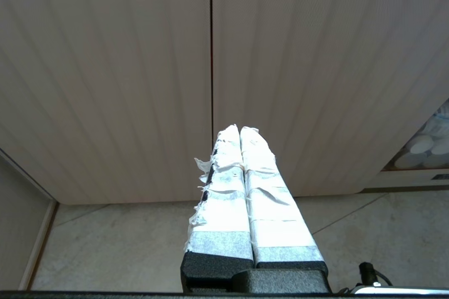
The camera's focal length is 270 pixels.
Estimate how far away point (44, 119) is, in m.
0.468
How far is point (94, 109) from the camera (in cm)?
45.3
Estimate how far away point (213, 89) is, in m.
0.429
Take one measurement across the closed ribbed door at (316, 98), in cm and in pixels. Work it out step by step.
Physical span ≈ 41.5 cm
Edge pixels: (214, 98), (447, 98)
Apparent span = 447 - 214 = 233 px
